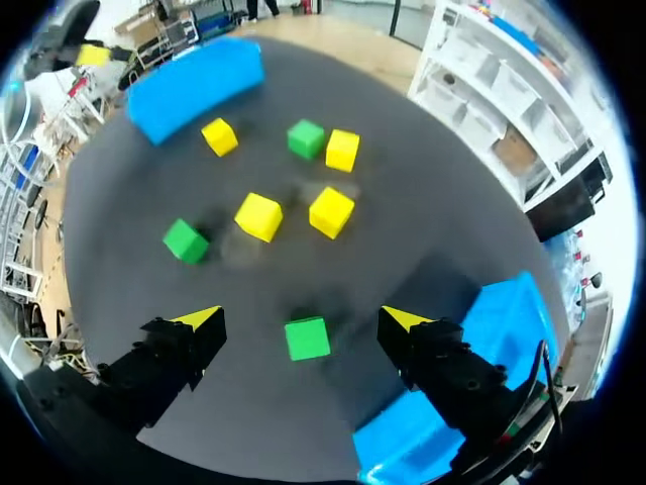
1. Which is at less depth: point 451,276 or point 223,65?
Point 451,276 is closer to the camera.
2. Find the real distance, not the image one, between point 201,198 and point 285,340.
They're about 17.6 centimeters apart.
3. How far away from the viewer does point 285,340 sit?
Roughly 17.2 centimeters.
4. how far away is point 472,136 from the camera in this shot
About 95.4 centimeters from the camera.
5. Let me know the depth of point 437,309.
17.6 centimeters or so.
